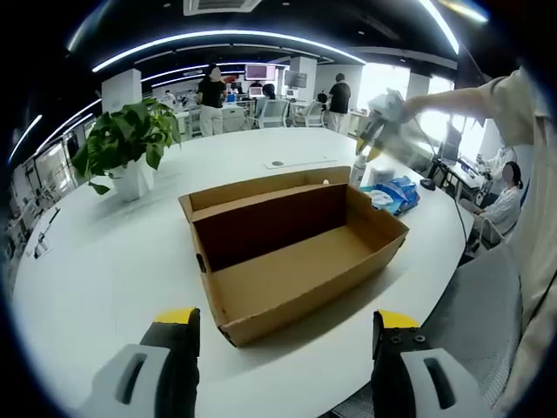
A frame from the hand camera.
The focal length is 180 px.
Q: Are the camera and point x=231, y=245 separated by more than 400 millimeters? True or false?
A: False
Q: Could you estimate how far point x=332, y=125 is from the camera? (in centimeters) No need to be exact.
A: 307 centimeters from the camera.
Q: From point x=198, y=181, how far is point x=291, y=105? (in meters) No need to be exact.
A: Roughly 3.48 meters.
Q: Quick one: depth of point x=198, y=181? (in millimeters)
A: It's 490 millimeters away.
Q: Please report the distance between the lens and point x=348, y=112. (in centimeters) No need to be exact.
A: 309 centimeters or so.
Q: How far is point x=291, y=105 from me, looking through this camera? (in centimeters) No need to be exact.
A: 310 centimeters or so.
